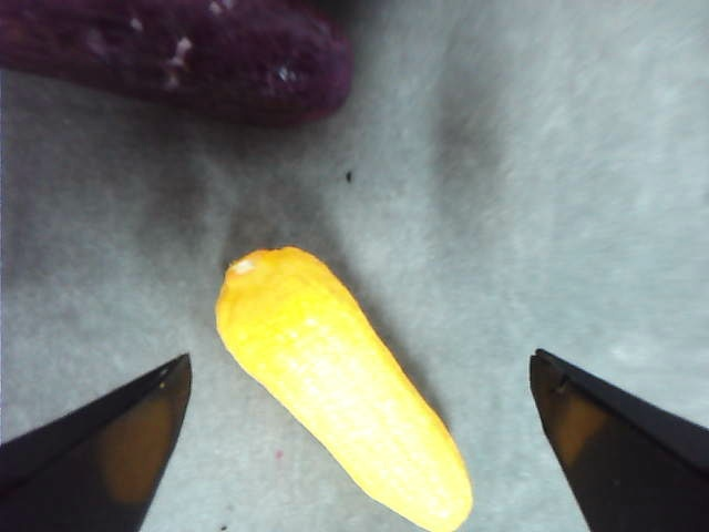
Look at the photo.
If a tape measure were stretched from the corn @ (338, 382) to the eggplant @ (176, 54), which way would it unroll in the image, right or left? left
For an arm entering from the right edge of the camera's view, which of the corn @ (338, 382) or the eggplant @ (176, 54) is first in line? the corn
